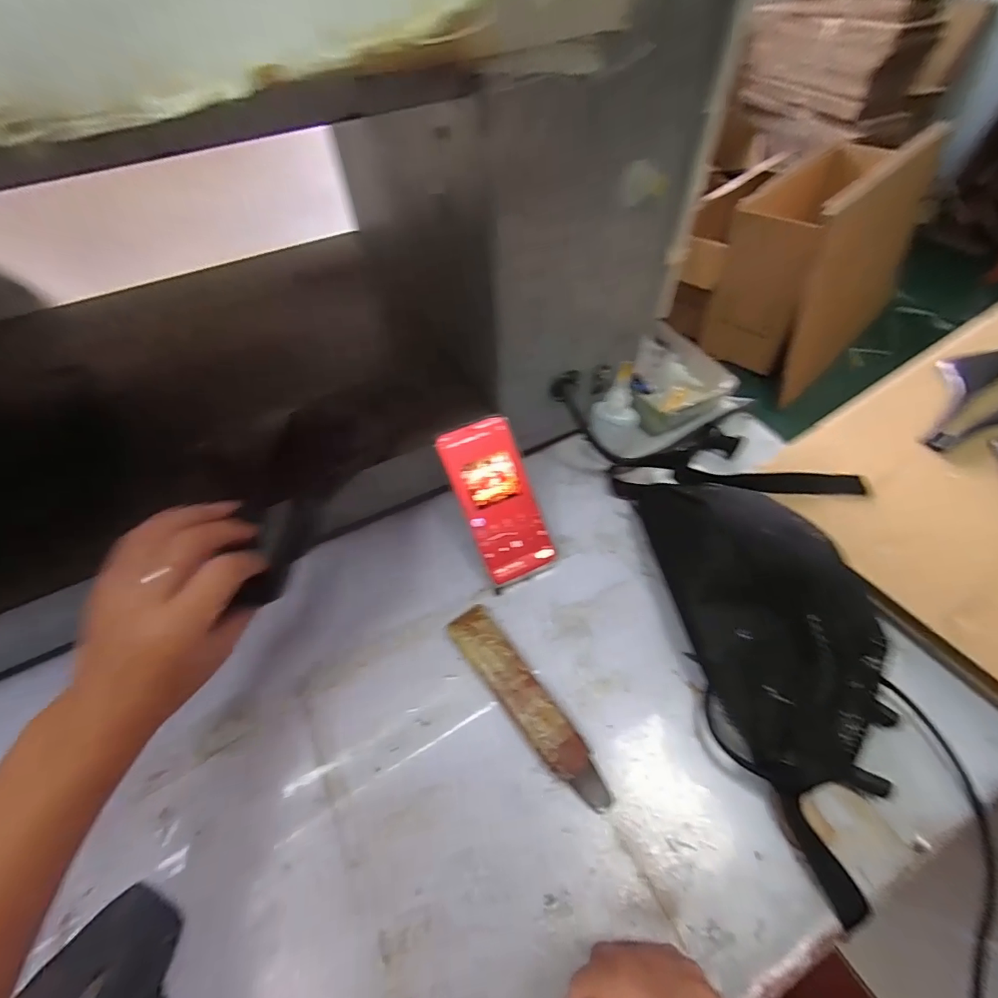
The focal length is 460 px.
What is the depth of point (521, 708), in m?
0.381
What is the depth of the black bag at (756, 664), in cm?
38.2
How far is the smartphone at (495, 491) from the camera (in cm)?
46.2
